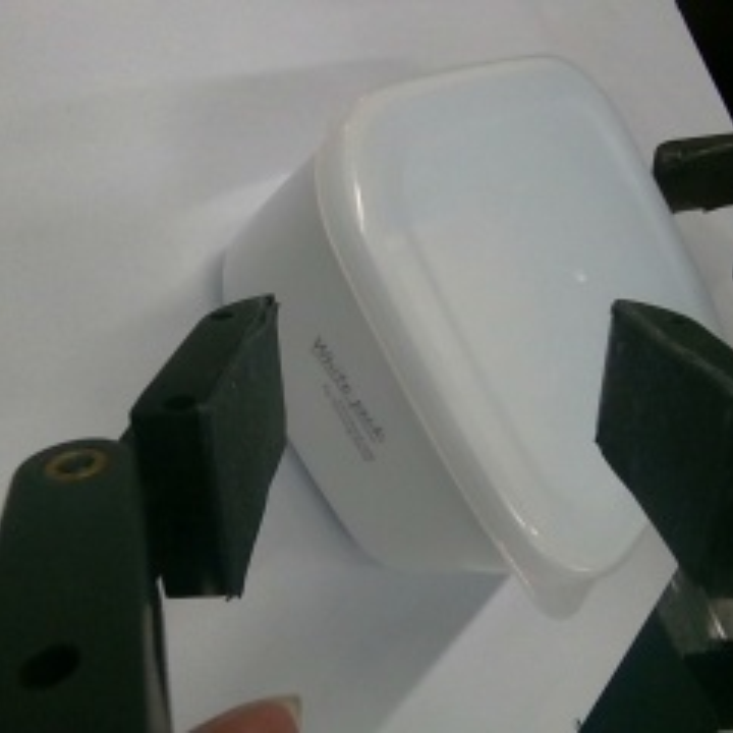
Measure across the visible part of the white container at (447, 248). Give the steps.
Physical span ≈ 10.8 cm
Opposite edges: (373, 93), (595, 579)
Span in the image = √((595 − 373)² + (579 − 93)²) = 534 px
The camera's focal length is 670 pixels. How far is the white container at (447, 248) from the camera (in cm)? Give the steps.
Depth = focal length × physical span ÷ span in the image = 670 × 10.8 ÷ 534 = 13.6 cm
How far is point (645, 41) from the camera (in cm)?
41.7
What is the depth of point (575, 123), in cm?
18.2
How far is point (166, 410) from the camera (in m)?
0.07
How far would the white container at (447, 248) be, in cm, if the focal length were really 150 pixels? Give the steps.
Depth = focal length × physical span ÷ span in the image = 150 × 10.8 ÷ 534 = 3.0 cm
